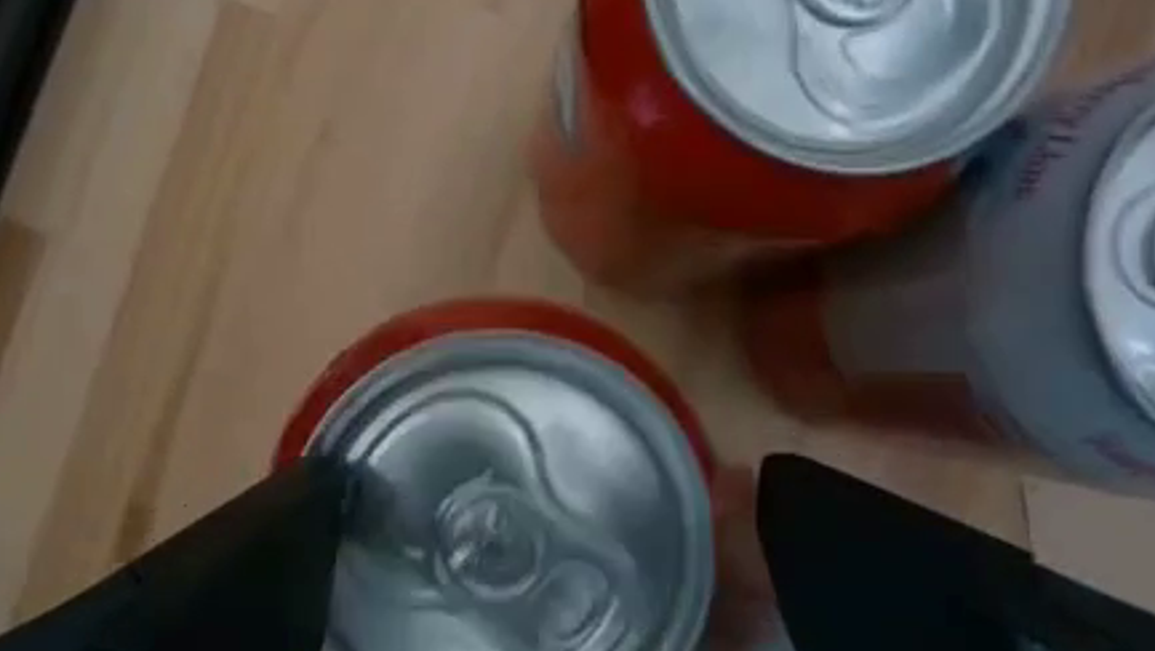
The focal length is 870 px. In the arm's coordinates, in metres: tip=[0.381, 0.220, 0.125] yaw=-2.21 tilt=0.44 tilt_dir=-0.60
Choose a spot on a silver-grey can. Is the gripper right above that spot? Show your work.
Silver-grey can: pixel (526, 550)
Spot straight below the gripper: (539, 497)
Error right in the image ≈ -0.002 m
Error up in the image ≈ -0.006 m
Image right, in the arm's axes = (cos(yaw), sin(yaw)) = (cos(-2.21), sin(-2.21)) = (-0.597, -0.803)
Image up, in the arm's axes = (-sin(yaw), cos(yaw)) = (0.803, -0.597)
Move = error right × image right + error up × image up = -0.002 × (-0.597, -0.803) + (-0.006) × (0.803, -0.597) = (-0.004, 0.005) m
New position = tip + move = (0.381, 0.220) + (-0.004, 0.005) = (0.377, 0.225) m
Distance to move = √((-0.004)² + 0.005²) = 0.006 m
Lined up (within 0.02 m)? 0.006 < 0.02, so yes
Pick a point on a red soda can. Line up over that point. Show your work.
Red soda can: pixel (822, 1)
Spot straight below the gripper: (539, 497)
Error right in the image ≈ 0.035 m
Error up in the image ≈ 0.061 m
Image right, in the arm's axes = (cos(yaw), sin(yaw)) = (cos(-2.21), sin(-2.21)) = (-0.597, -0.803)
Image up, in the arm's axes = (-sin(yaw), cos(yaw)) = (0.803, -0.597)
Move = error right × image right + error up × image up = 0.035 × (-0.597, -0.803) + 0.061 × (0.803, -0.597) = (0.028, -0.065) m
New position = tip + move = (0.381, 0.220) + (0.028, -0.065) = (0.409, 0.155) m
Distance to move = √(0.028² + (-0.065)²) = 0.071 m
Lined up to begin with (within 0.02 m)? 0.071 ≥ 0.02, so no
